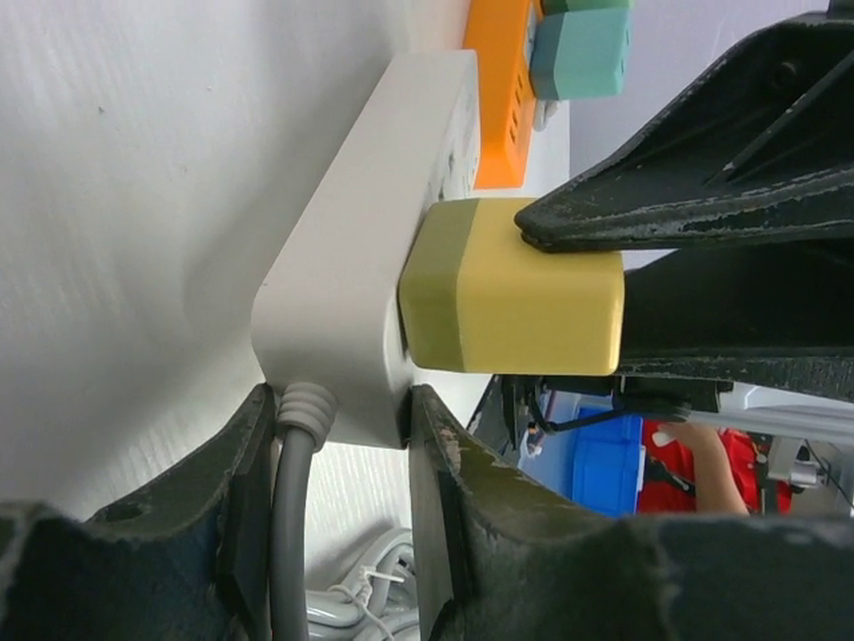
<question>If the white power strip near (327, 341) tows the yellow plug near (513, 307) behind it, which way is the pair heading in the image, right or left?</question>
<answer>left</answer>
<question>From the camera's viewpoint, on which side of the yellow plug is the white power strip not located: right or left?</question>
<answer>right</answer>
